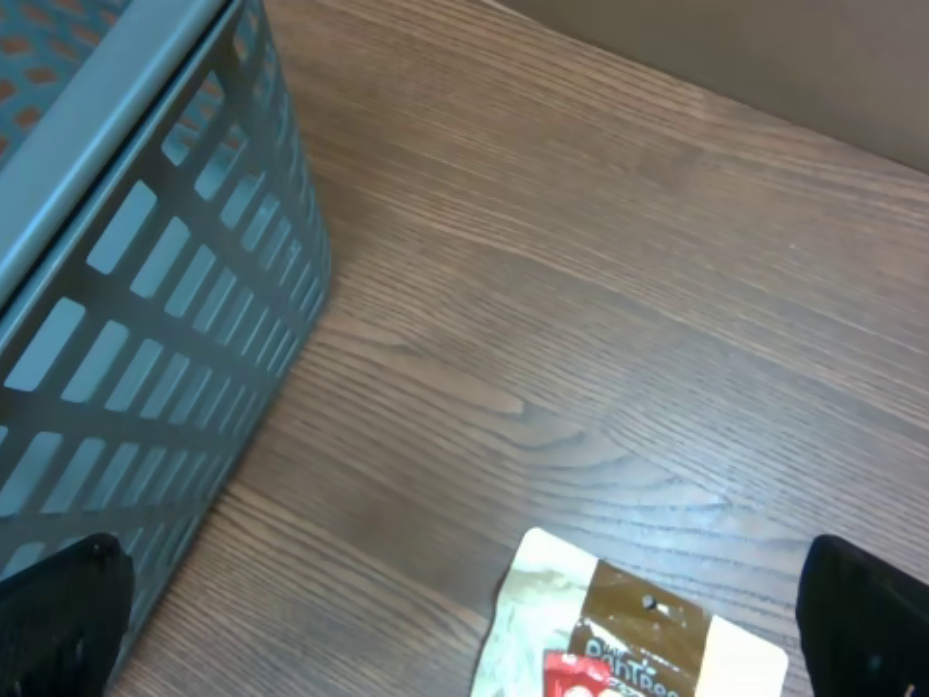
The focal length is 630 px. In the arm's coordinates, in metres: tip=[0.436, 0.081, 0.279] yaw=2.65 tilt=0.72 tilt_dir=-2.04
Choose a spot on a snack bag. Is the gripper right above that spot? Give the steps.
Snack bag: pixel (639, 624)
Where the gripper would land: (465, 535)
Gap right in the image ≈ 0.097 m
Gap up in the image ≈ -0.047 m
Image right, in the arm's axes = (cos(yaw), sin(yaw)) = (cos(2.65), sin(2.65)) = (-0.882, 0.472)
Image up, in the arm's axes = (-sin(yaw), cos(yaw)) = (-0.472, -0.882)
Move = gap right · image right + gap up · image up = 0.097 · (-0.882, 0.472) + (-0.047) · (-0.472, -0.882) = (-0.063, 0.087) m
New position = tip + move = (0.436, 0.081) + (-0.063, 0.087) = (0.373, 0.168) m
Distance to move = √((-0.063)² + 0.087²) = 0.107 m
Lined up (within 0.02 m)? 0.107 ≥ 0.02, so no
